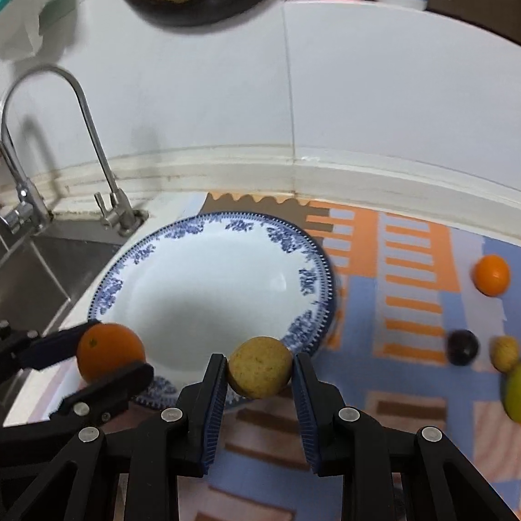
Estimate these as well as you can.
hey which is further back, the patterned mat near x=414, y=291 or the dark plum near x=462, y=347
patterned mat

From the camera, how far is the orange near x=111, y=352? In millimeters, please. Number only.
132

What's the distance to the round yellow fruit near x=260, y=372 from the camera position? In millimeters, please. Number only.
106

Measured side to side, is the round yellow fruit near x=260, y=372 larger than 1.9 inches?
No.

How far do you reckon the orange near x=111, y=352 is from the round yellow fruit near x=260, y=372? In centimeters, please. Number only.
8

